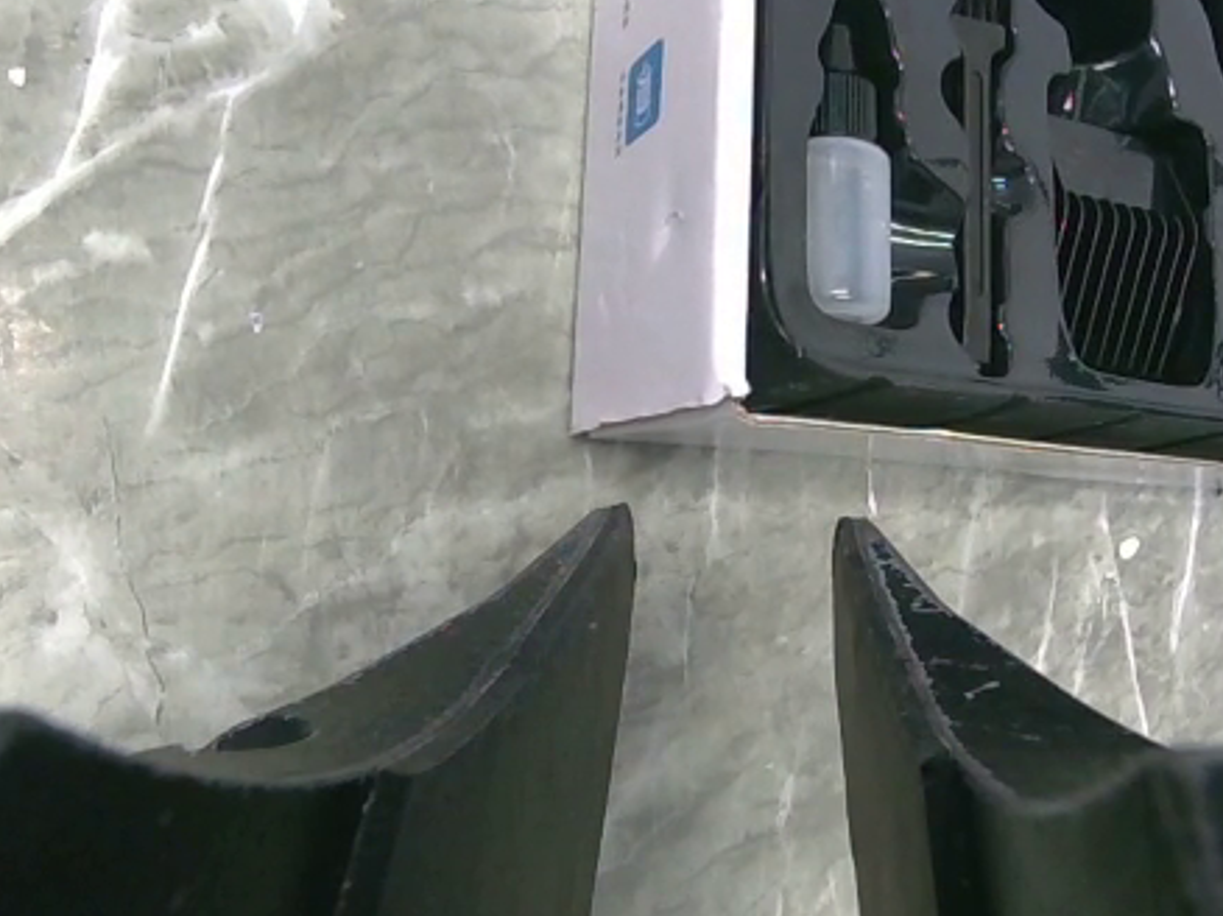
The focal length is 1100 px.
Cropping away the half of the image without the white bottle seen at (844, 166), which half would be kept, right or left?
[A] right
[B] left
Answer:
[A] right
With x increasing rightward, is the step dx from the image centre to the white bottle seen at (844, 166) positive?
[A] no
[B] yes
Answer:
[B] yes
